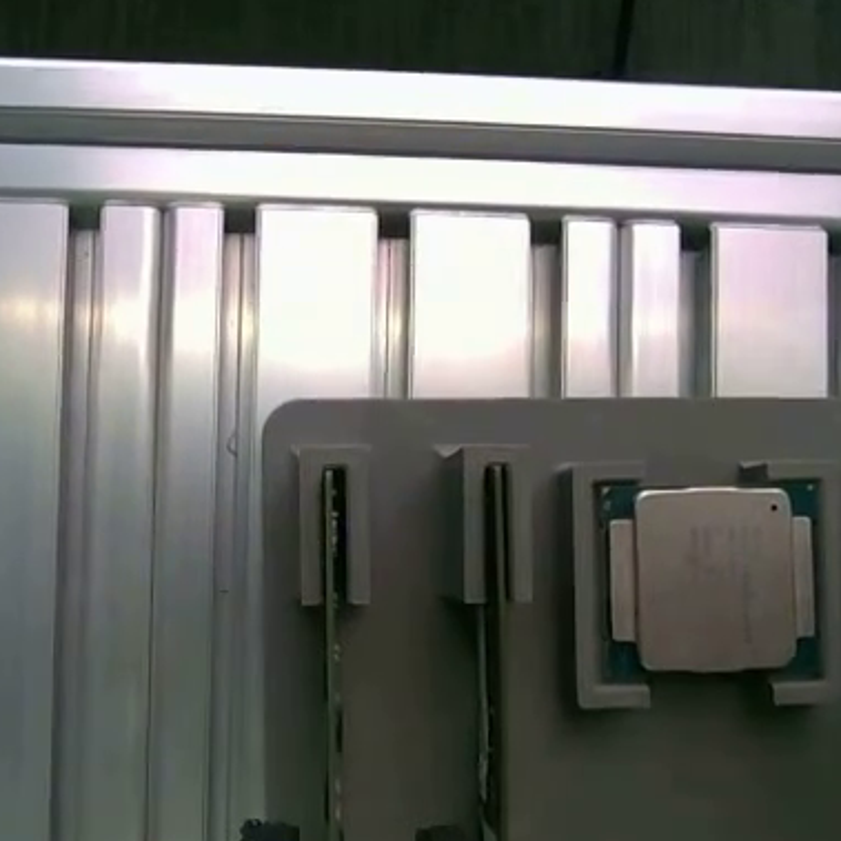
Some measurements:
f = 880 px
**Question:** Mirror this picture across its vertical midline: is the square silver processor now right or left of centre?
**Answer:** left

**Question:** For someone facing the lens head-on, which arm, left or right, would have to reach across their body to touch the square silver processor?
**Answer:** right

